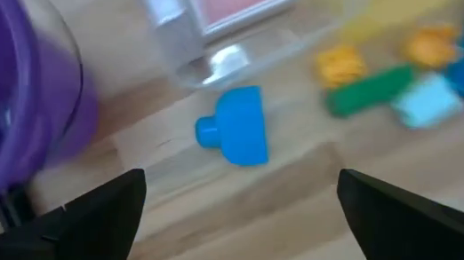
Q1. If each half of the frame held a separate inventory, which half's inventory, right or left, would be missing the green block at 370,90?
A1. Left

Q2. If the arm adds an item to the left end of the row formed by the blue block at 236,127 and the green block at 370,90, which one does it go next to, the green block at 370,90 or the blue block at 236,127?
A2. The blue block

